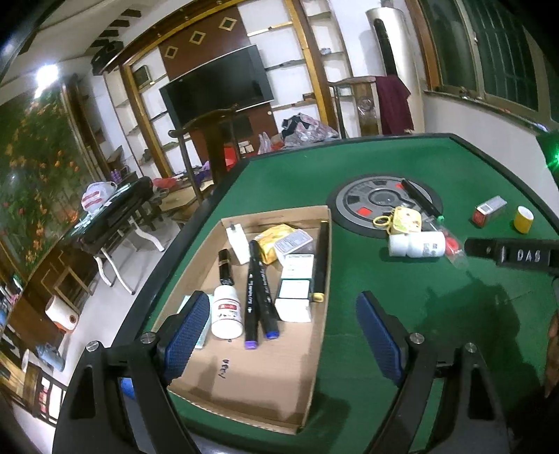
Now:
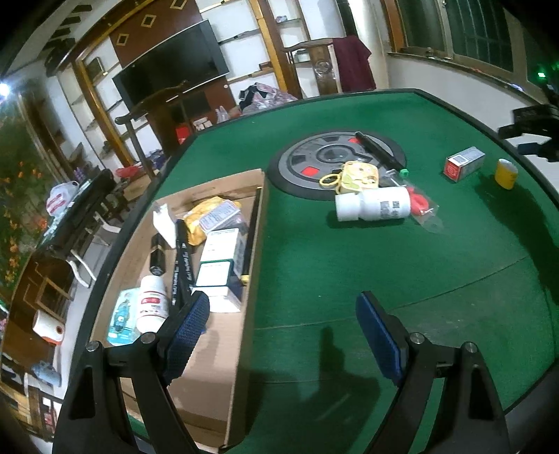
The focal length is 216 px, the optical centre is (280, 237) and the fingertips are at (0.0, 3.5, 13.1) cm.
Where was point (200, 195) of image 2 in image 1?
[267, 220]
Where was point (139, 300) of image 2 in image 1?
[216, 305]
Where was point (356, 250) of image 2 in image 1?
[402, 280]
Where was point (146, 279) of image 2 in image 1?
[221, 288]
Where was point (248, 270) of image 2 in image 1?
[322, 289]
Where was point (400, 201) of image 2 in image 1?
[438, 243]
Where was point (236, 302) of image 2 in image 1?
[309, 314]
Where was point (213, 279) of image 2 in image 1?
[294, 294]
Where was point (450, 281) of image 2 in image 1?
[471, 307]
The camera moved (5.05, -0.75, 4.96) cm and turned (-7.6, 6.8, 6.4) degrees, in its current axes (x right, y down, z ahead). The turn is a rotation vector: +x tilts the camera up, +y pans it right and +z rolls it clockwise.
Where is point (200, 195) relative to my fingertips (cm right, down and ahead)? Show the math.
In image 1: (267, 220)
Lens distortion: too large to triangulate
Estimated depth ≈ 30.5 cm
Right of the camera ≈ -12.2 cm
Down from the camera ≈ -6.3 cm
From the fingertips = (right, down, depth) − fingertips = (-12.2, -6.3, 30.5) − (0.0, 3.5, 13.1) = (-12.2, -9.8, 17.4) cm
Between the fingers? no
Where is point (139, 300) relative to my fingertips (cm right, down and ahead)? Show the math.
In image 1: (216, 305)
Lens distortion: too large to triangulate
Estimated depth ≈ 17.7 cm
Right of the camera ≈ -14.3 cm
Down from the camera ≈ 6.4 cm
From the fingertips = (right, down, depth) − fingertips = (-14.3, 6.4, 17.7) − (0.0, 3.5, 13.1) = (-14.3, 2.9, 4.6) cm
Between the fingers? no
